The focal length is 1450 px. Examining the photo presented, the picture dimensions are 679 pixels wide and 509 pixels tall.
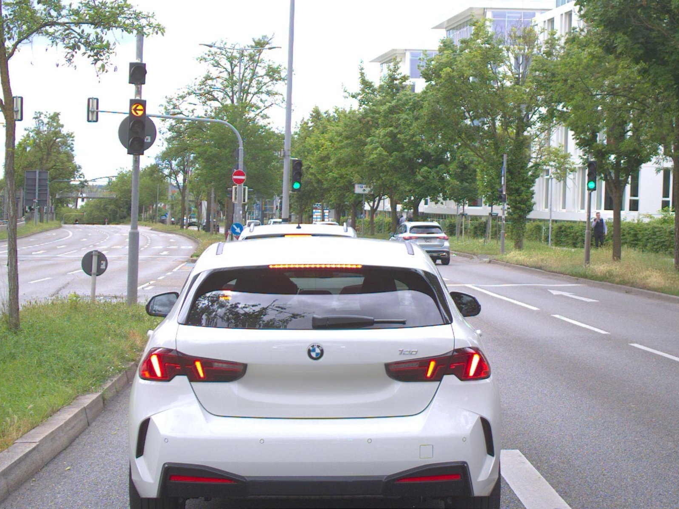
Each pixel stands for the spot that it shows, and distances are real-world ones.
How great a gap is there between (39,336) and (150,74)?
769 cm

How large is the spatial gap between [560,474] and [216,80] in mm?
71446

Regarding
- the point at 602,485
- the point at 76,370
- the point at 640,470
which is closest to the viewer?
the point at 602,485

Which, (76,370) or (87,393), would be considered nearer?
(87,393)

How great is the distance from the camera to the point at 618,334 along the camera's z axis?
2115 centimetres

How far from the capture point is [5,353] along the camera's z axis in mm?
14113

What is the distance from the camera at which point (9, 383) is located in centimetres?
1196

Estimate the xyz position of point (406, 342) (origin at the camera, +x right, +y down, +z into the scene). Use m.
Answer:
(0.30, 0.39, 6.50)

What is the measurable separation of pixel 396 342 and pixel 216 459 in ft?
3.11

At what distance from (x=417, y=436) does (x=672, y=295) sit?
24.9m

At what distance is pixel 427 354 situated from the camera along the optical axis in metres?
6.53

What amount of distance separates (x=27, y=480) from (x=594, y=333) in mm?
13992

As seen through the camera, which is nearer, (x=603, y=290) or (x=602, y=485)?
(x=602, y=485)

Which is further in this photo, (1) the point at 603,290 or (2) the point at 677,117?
(2) the point at 677,117

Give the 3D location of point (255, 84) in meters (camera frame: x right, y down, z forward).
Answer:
(-4.44, -8.95, 76.79)

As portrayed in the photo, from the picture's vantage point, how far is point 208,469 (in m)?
6.70

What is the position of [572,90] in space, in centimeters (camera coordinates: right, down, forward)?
(625, -436, 3893)

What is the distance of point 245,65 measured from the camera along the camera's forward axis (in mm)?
78450

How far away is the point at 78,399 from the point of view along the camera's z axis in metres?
11.3

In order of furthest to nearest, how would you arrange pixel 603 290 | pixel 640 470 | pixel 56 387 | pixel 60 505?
pixel 603 290 > pixel 56 387 > pixel 640 470 > pixel 60 505

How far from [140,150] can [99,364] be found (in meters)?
9.27

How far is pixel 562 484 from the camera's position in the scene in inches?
348

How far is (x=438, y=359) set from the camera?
6530mm
